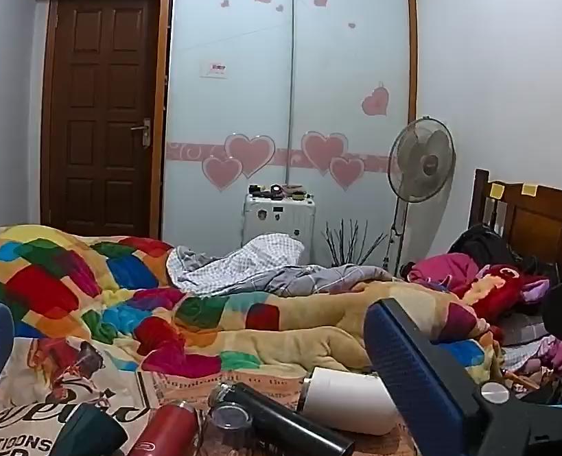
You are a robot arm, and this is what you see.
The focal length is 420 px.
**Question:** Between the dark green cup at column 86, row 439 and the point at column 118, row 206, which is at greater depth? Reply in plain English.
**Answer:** As for the dark green cup at column 86, row 439 and the point at column 118, row 206, the farther away is the point at column 118, row 206.

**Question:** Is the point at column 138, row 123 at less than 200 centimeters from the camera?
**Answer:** nope

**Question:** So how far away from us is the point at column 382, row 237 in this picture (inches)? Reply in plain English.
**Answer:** In camera coordinates, the point at column 382, row 237 has a depth of 100.3 inches.

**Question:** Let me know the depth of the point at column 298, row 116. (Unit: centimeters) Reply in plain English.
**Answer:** Along the camera's viewing axis, the point at column 298, row 116 is 238.2 centimeters out.

